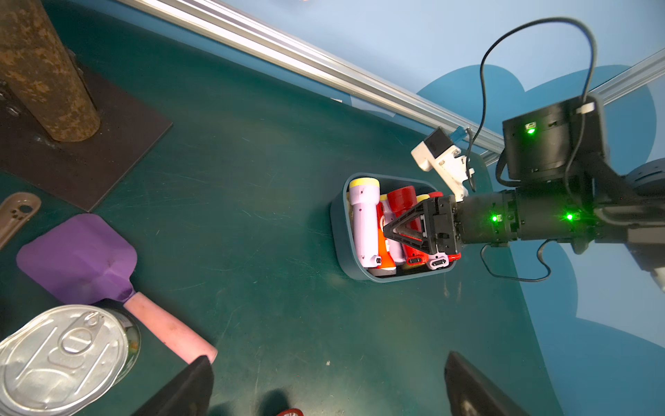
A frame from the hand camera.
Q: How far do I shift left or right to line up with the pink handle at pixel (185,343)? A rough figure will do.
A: Left by 15 cm
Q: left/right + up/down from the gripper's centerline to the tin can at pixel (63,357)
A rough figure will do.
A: Left by 20 cm, down by 8 cm
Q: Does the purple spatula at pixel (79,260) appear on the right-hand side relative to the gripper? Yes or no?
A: No
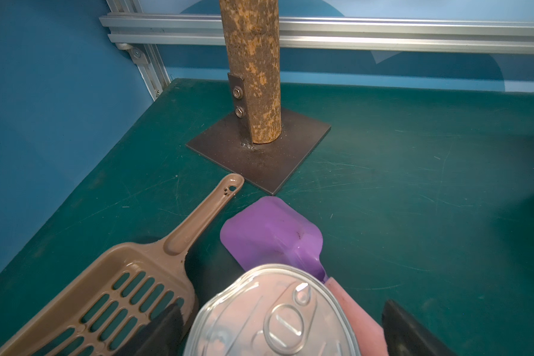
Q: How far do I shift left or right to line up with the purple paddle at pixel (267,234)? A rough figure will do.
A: Left by 1 cm
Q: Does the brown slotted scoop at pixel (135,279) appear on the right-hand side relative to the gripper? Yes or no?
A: No
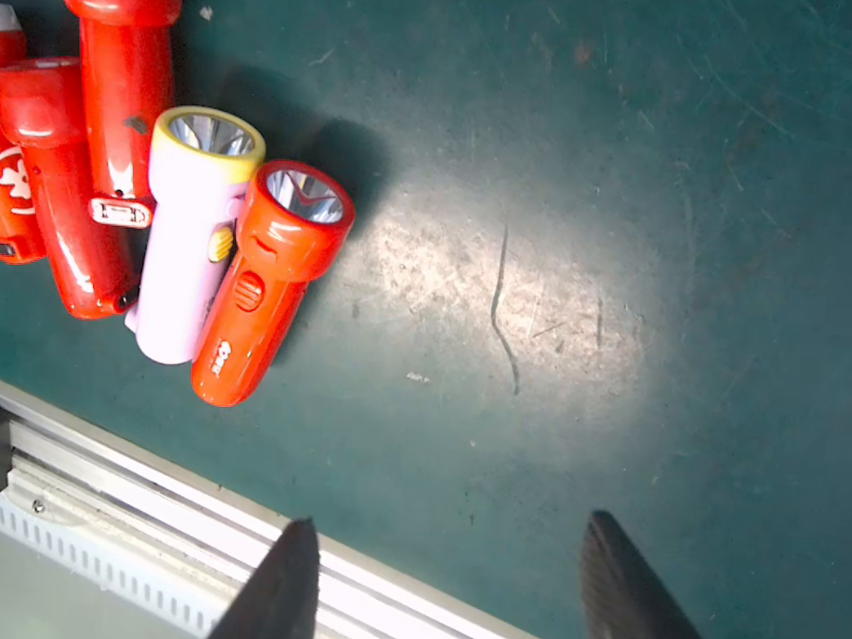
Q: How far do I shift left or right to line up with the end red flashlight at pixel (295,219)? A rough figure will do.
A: Left by 6 cm
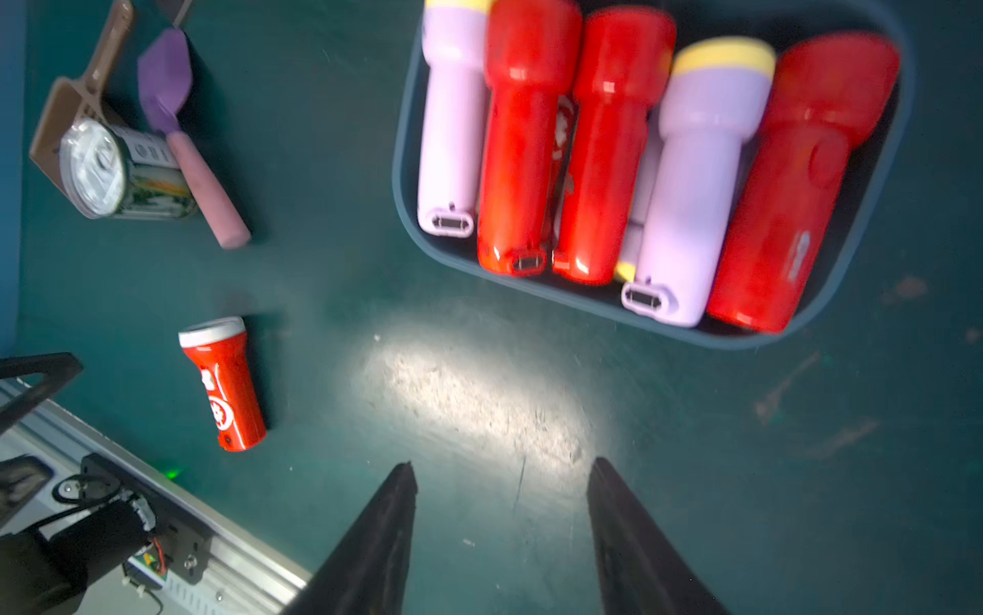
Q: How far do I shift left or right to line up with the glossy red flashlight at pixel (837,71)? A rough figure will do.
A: Right by 14 cm
